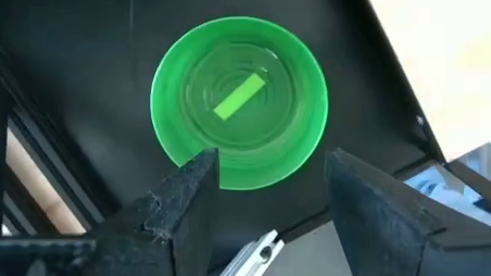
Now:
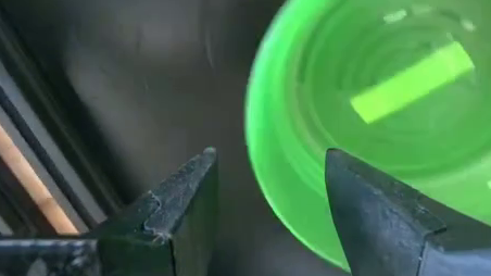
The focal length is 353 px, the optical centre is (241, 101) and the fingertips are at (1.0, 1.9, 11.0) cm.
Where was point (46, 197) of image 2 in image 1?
[54, 202]
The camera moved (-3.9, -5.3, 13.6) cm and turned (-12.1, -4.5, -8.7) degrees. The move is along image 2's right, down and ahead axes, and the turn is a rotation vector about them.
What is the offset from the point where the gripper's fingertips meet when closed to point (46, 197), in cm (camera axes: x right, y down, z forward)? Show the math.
Same point in image 1: (54, 202)
Lens distortion: small
Without the rotation = (54, 202) rotated by (12.1, 4.5, 8.7) degrees = (86, 98)
Shift in y = 98 - 197 = -99 px
Pixels from centre = 98 - 101 = -3 px
Depth = (focal length * move down - pixels from centre * move ahead) / shift = (353 * (-5.3) - (-3) * 13.6) / (-99) = (-1870.9 - (-40.8)) / (-99) = -1830.1 / (-99) = 18.5 cm
Right of the camera = (x - centre x) * depth / focal length = (46 - 241) * 18.5 / 353 = -10.2 cm
Down from the camera = (y - centre y) * depth / focal length = (197 - 101) * 18.5 / 353 = 5.0 cm
From the fingertips = (right, down, depth) - fingertips = (-10.2, 5.0, 18.5) - (1.0, 1.9, 11.0) = (-11.2, 3.1, 7.5) cm
Between the fingers? no
